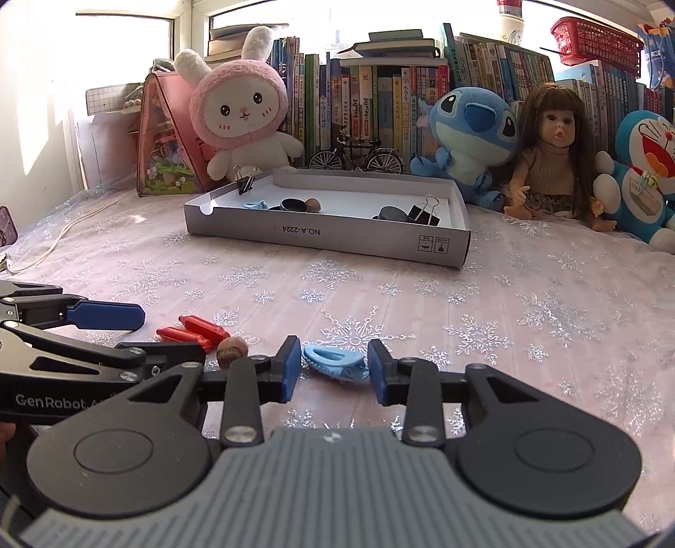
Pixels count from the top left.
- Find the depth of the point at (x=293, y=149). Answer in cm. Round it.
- 54cm.
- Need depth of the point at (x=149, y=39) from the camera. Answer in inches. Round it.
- 24in.
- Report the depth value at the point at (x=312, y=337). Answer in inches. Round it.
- 7in.
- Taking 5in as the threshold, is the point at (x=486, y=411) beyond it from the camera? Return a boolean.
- False
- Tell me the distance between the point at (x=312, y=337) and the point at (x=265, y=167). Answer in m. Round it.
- 0.41m.
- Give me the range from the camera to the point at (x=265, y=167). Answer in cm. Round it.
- 52cm.
